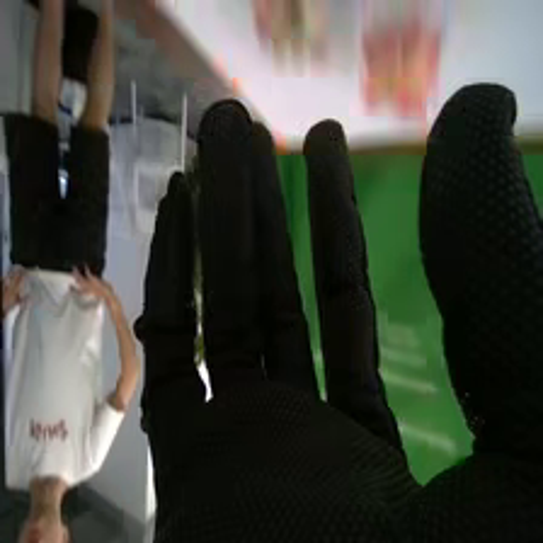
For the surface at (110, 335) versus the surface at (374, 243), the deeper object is the surface at (110, 335).
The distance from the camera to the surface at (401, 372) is 1.09 m.
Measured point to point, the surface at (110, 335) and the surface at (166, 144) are 1.25 m apart.
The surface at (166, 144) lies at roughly 2.49 m from the camera.
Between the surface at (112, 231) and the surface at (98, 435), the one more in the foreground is the surface at (98, 435).
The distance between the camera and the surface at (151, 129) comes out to 2.47 m.
